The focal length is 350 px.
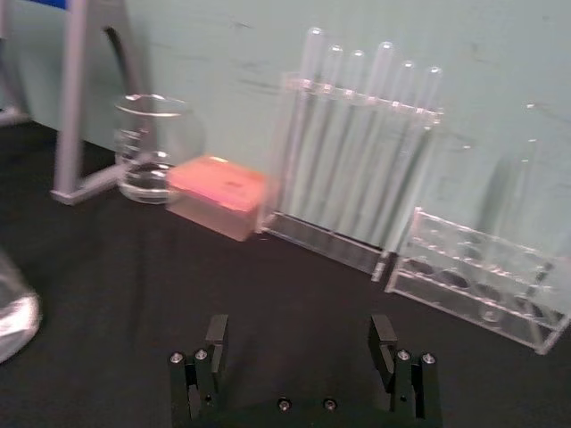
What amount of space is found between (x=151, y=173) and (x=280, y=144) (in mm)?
161

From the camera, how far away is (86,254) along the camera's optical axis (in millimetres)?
345

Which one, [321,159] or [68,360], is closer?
[68,360]

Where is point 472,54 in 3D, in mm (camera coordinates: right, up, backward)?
(180, 151, -330)

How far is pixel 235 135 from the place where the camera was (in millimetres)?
470

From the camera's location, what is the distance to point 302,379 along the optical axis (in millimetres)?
268

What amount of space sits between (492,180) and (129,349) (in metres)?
0.38

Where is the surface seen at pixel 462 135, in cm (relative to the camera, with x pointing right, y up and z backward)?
(18.6, 8.1, -36.2)

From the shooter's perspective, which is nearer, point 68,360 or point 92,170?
point 68,360

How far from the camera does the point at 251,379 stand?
260 millimetres

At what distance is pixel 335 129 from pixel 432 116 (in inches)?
4.34

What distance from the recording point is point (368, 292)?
14.46 inches

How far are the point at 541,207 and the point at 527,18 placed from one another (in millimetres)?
181

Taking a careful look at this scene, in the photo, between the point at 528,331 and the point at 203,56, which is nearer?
the point at 528,331

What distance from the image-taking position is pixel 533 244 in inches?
14.84

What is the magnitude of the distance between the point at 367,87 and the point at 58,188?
14.65 inches

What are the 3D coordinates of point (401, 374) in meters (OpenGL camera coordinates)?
(0.044, -0.060, -0.129)

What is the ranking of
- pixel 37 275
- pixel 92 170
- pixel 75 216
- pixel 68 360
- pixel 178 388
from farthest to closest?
pixel 92 170 → pixel 75 216 → pixel 37 275 → pixel 68 360 → pixel 178 388

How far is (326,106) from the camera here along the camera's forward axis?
399mm

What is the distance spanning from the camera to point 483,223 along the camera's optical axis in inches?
15.31

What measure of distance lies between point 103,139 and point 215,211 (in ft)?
0.96

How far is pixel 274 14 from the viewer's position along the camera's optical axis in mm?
388

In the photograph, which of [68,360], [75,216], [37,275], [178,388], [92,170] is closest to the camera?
[178,388]
